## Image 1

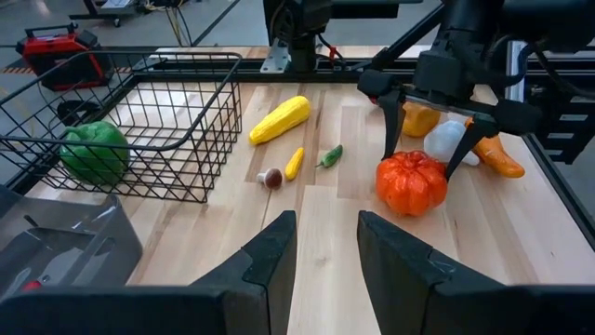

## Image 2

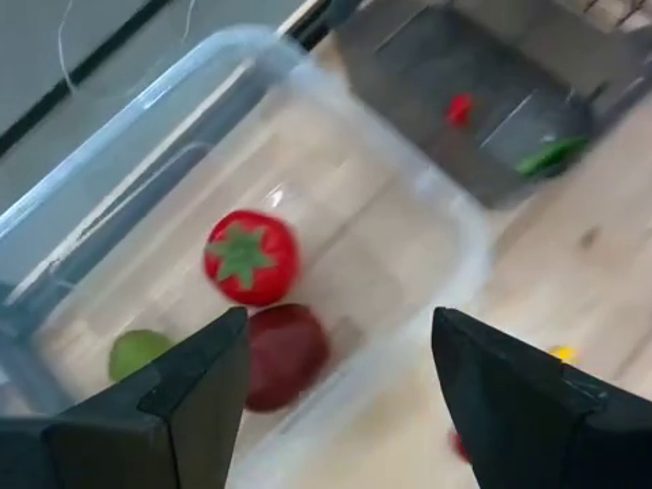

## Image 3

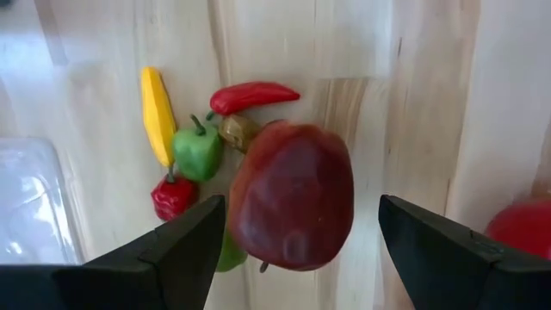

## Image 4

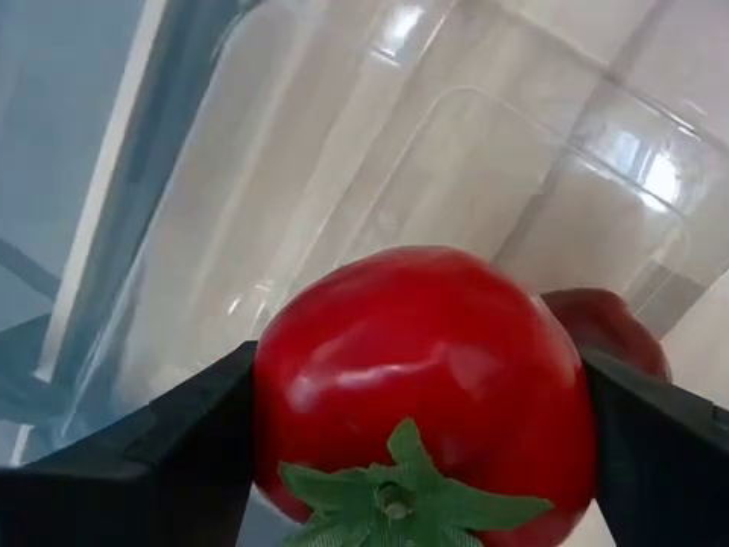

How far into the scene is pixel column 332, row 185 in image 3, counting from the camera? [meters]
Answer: That's 0.130 meters.
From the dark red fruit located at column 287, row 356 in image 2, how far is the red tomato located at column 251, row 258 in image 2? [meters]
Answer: Roughly 0.067 meters in a straight line.
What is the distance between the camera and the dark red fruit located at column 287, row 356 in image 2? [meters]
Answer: Somewhere near 0.273 meters.
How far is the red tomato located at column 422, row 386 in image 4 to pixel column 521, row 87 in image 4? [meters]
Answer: Close to 0.141 meters.
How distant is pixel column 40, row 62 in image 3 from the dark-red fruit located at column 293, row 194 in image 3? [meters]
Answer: 0.197 meters or so.
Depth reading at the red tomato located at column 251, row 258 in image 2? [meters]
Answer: 0.290 meters, roughly.
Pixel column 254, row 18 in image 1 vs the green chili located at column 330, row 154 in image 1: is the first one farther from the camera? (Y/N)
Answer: Y.
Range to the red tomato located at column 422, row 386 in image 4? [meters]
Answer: It's 0.076 meters away.
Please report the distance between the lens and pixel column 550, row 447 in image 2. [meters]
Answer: I'd say 0.065 meters.
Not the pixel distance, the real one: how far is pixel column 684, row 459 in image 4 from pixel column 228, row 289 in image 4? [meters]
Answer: 0.195 meters
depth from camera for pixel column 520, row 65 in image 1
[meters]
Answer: 0.487 meters, roughly.
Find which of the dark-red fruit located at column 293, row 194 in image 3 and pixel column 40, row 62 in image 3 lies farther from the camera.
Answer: The farther one is pixel column 40, row 62 in image 3.
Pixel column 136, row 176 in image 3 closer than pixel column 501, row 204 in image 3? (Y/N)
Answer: N.
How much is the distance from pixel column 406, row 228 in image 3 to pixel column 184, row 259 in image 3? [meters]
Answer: I get 0.066 meters.
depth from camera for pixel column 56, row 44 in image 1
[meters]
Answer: That's 2.264 meters.
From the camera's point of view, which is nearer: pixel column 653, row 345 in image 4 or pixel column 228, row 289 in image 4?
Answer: Pretty sure it's pixel column 653, row 345 in image 4.
